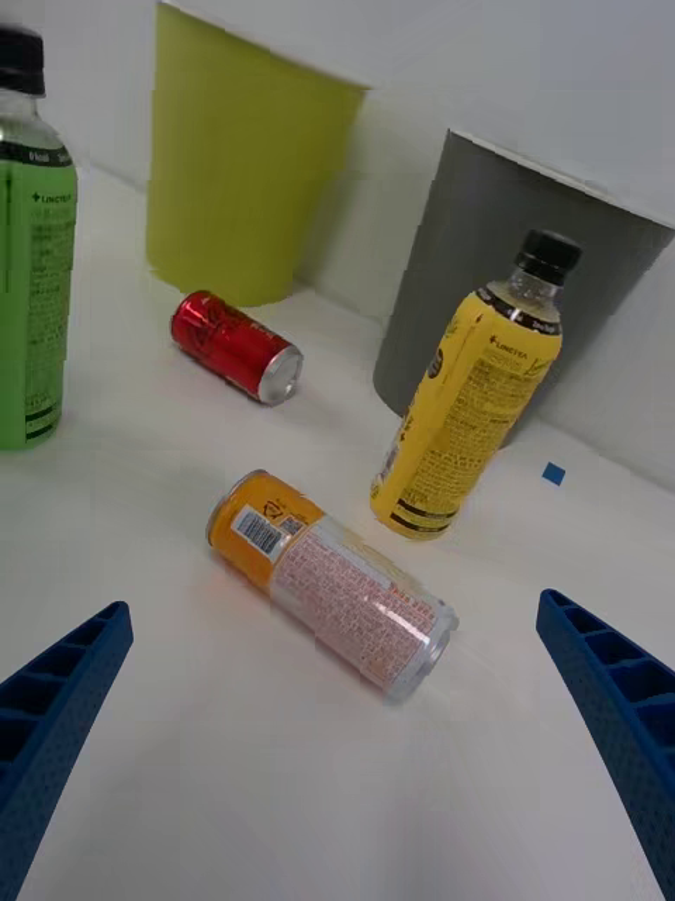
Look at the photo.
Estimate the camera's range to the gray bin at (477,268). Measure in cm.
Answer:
About 41.6 cm.
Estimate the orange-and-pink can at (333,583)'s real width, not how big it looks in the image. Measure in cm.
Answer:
I'd say 5.3 cm.
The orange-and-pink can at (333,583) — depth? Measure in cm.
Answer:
26.6 cm, roughly.
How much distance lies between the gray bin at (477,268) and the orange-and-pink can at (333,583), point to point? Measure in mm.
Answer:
approx 274 mm
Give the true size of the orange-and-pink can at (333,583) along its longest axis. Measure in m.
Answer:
It's about 0.132 m long.
